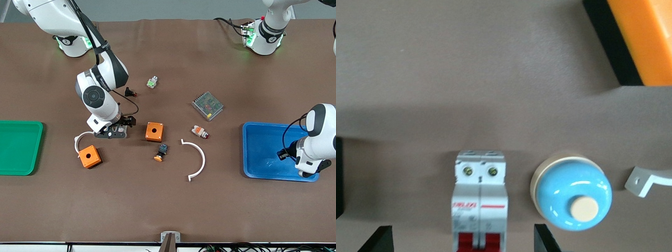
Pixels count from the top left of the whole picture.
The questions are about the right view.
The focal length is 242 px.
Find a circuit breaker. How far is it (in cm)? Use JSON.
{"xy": [479, 206], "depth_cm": 15.4}
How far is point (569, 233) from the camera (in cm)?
22.9
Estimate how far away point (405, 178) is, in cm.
22.1
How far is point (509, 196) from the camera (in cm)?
22.2
